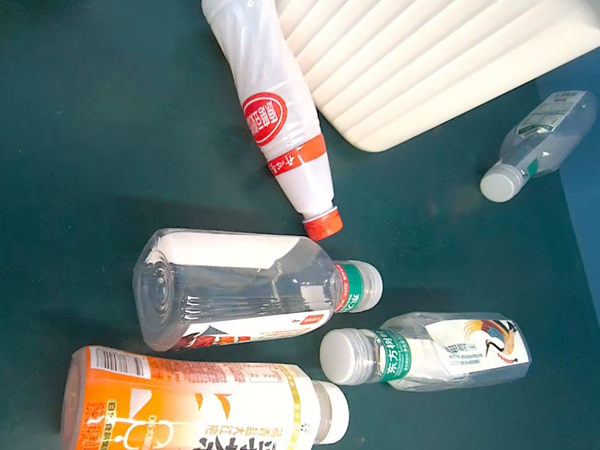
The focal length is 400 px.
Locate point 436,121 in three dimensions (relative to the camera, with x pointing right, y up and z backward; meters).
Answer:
(0.112, 0.082, -0.382)

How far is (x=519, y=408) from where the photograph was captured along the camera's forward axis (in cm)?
50.1

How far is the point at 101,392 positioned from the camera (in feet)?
0.570

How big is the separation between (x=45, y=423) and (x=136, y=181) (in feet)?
0.512

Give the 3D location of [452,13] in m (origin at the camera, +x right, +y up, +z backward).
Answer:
(0.096, 0.130, -0.300)

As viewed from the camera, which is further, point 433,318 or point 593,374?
point 593,374

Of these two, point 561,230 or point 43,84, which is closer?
point 43,84

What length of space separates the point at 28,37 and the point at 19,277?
0.511 feet

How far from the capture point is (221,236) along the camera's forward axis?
23.7 cm

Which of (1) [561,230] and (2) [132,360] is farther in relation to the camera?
(1) [561,230]

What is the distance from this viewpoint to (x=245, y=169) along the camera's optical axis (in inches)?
13.24

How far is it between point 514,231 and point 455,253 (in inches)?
5.63

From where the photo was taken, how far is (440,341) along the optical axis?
347mm

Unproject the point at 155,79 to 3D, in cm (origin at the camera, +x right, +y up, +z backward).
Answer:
(-11.6, 10.7, -30.3)

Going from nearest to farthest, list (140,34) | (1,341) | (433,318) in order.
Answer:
(1,341), (140,34), (433,318)

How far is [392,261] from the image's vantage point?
1.401ft

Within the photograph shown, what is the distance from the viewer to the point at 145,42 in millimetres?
305

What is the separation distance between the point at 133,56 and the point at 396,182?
0.295 metres

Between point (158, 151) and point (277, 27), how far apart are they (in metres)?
0.129

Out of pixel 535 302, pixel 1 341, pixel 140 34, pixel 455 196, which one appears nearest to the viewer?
pixel 1 341

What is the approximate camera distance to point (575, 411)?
1.882ft

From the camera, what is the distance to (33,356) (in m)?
0.204

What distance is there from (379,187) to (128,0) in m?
0.287
